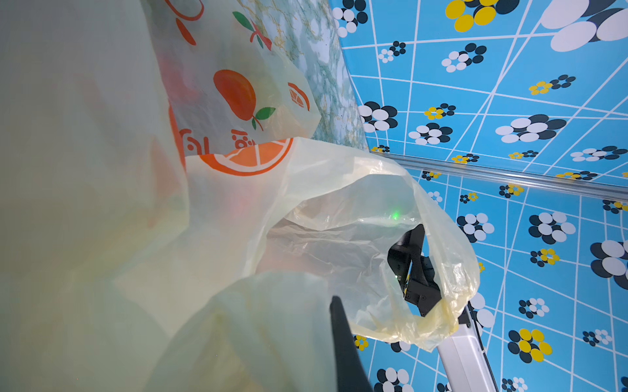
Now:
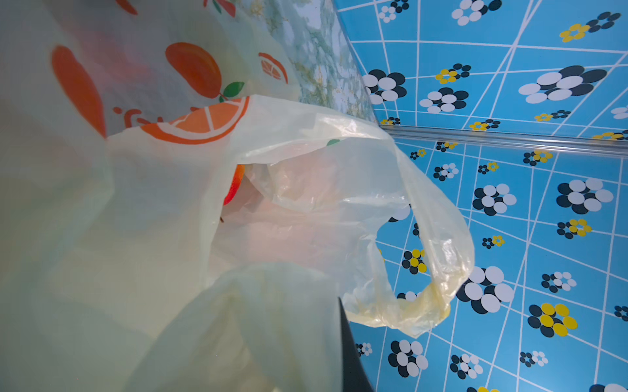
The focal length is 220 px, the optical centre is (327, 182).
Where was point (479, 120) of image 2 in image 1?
[460, 153]
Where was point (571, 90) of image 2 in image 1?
[538, 134]
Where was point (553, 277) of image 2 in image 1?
[529, 303]
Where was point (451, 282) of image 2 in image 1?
[460, 300]
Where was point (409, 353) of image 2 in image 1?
[395, 382]
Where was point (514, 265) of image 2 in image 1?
[493, 291]
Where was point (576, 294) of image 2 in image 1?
[549, 320]
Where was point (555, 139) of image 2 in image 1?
[526, 175]
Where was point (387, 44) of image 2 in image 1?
[383, 81]
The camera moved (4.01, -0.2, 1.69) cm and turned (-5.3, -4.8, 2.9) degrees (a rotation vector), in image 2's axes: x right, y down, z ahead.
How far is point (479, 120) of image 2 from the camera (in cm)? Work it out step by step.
In image 1: (460, 153)
Lens distortion: small
With the camera's turn undone = (460, 153) rotated by (5.3, 4.8, -2.9) degrees = (487, 122)
Shift in x = 487 - 479 = 8 px, too small to triangulate
Depth by eye ~ 71.3 cm
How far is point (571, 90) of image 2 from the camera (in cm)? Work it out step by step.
In image 1: (538, 134)
Lens distortion: small, but non-square pixels can throw off triangulation
Depth by eye ~ 52.1 cm
